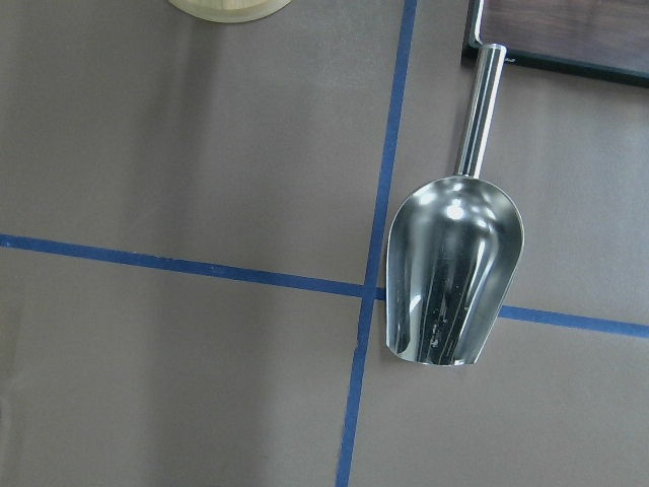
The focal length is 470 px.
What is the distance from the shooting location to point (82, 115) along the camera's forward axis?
37.3 centimetres

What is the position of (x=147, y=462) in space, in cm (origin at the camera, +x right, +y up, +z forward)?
(-13.9, -17.3, 36.6)

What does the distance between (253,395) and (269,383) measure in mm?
16

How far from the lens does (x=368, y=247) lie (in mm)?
379

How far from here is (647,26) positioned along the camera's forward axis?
389 mm

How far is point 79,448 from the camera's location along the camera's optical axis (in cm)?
36.4

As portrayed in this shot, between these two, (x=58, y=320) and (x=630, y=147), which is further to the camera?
(x=630, y=147)

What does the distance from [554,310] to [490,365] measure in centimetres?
7.0

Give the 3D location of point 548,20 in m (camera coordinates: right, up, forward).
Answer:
(0.185, 0.183, 0.385)

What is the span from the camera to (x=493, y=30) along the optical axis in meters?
0.38

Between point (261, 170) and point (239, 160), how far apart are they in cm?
1.9

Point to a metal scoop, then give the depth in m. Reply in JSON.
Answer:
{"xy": [454, 269], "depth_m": 0.352}

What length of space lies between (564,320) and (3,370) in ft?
1.48

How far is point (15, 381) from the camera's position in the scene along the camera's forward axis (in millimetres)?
363

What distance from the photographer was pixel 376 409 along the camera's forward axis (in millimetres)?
375

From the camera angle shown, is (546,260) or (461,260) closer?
(461,260)

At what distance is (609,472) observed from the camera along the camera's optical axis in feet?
1.25
